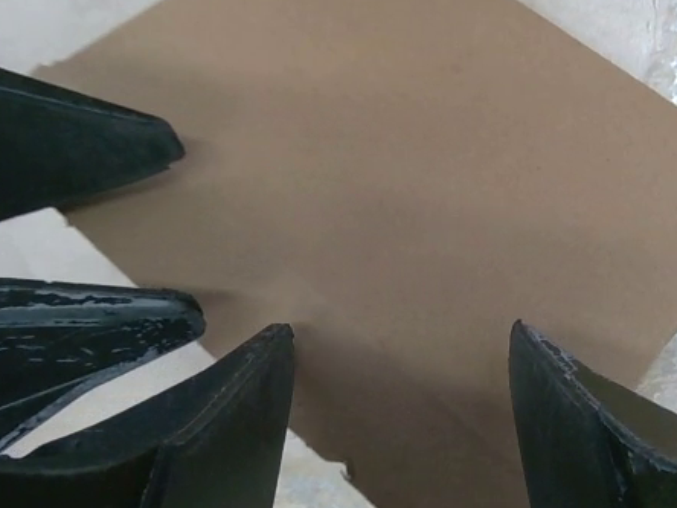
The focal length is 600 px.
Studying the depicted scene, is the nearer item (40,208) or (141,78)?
(40,208)

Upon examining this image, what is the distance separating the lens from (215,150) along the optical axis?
18.0cm

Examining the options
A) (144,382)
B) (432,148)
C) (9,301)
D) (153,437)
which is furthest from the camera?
(144,382)

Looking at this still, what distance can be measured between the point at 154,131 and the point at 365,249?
0.06m

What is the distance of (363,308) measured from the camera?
158mm

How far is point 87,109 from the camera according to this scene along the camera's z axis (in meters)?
0.15

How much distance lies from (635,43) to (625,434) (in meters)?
0.20

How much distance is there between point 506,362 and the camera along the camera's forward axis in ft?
0.49

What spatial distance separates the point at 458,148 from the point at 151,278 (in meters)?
0.09

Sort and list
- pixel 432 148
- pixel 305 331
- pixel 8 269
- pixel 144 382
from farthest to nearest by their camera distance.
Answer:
pixel 8 269
pixel 144 382
pixel 432 148
pixel 305 331

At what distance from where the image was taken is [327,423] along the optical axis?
147mm

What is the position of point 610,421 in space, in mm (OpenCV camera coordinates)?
(38, 24, 80)

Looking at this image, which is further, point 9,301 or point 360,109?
point 360,109

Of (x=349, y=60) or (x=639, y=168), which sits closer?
(x=639, y=168)

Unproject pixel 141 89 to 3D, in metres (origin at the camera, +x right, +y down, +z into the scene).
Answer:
(-0.060, -0.050, 0.190)

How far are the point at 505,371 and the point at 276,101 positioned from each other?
4.14 inches

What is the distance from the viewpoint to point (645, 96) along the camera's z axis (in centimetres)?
18.6

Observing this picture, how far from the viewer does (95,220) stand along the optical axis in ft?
0.56

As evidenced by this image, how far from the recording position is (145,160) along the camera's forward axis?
16.1cm

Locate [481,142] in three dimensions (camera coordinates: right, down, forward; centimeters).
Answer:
(4.3, -3.4, 18.0)

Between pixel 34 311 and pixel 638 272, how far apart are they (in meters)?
0.14

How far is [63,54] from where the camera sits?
33.7 cm

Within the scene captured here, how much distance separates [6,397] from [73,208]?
0.06 metres
